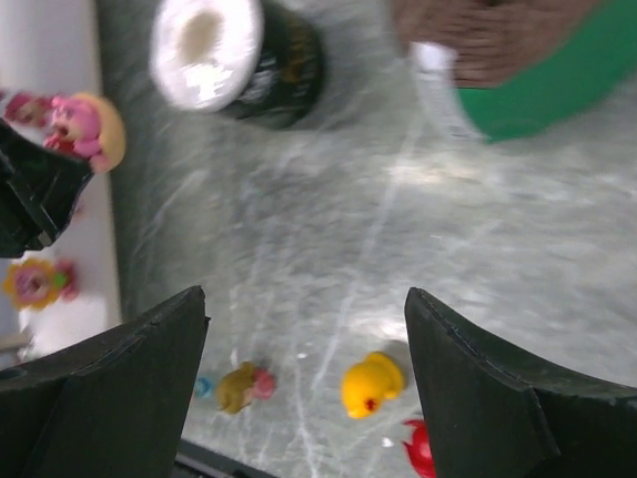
Q: Camera-to-spot at column 164, row 77 range?
A: 33.2 cm.
Q: whether the spot at column 554, row 302 is farther from the viewer than the spot at column 554, row 21
A: Yes.
Q: Need depth of the spot at column 452, row 233 from the camera.
A: 32.9 cm.
Q: Please estimate how far the spot at column 554, row 302 lies from the spot at column 554, row 21.
A: 18.7 cm.
Q: Distance from camera: which is greater, the spot at column 311, row 419 or the spot at column 100, row 133?
A: The spot at column 311, row 419.
Q: distance between the spot at column 311, row 419 and the spot at column 411, row 416?
A: 10.3 cm.
